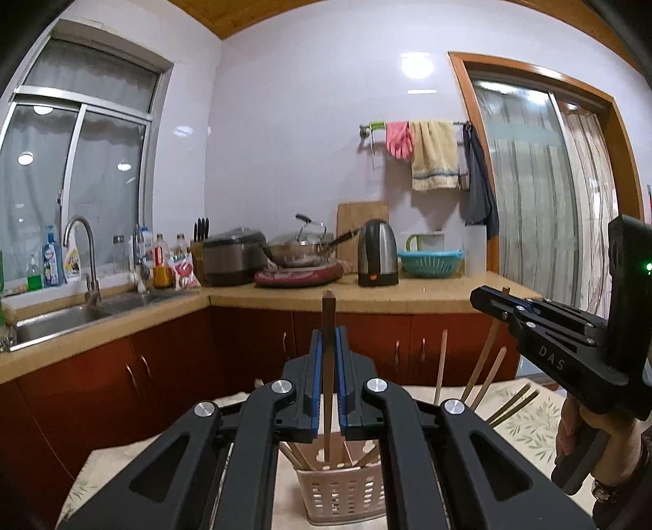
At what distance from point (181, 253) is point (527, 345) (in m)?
1.304

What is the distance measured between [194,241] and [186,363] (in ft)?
2.242

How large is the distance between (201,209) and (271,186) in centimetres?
56.1

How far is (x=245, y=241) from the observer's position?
1.037 m

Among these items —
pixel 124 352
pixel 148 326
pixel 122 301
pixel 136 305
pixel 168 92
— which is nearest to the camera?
pixel 124 352

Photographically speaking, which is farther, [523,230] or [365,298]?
[523,230]

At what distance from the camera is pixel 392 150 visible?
101.1 centimetres

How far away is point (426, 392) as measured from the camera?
1.762 feet

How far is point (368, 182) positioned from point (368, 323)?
79.1cm

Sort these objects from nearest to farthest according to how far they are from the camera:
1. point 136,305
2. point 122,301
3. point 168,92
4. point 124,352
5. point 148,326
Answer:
point 124,352
point 148,326
point 136,305
point 122,301
point 168,92

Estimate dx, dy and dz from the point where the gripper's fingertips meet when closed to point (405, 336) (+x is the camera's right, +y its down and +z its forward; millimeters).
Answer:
(220, 142, 541)

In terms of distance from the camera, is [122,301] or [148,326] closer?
[148,326]

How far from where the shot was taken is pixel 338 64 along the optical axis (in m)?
1.137

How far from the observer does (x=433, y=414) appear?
7.0 cm

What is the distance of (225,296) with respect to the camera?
2.813 ft

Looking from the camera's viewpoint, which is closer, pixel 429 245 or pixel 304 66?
pixel 429 245

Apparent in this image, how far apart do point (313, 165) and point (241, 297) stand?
2.759 feet

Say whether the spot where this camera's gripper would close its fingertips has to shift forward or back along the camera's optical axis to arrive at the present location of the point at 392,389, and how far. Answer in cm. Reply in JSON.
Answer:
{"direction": "back", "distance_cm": 5.4}

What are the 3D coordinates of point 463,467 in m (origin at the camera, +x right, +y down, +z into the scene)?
(0.034, 0.049, 0.042)

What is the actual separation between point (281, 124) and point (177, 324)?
124.0 centimetres

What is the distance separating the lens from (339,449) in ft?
0.809

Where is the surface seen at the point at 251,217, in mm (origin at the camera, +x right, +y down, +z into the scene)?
(-459, -344, 1432)

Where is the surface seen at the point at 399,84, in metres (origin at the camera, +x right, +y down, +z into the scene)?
(0.400, -1.062, 1.057)

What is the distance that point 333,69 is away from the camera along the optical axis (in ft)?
3.780

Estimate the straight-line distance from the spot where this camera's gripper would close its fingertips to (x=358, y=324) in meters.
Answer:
0.596

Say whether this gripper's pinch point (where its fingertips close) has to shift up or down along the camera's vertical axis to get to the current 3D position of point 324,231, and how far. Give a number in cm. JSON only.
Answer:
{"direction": "up", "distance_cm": 19.8}

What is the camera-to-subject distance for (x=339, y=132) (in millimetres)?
1206
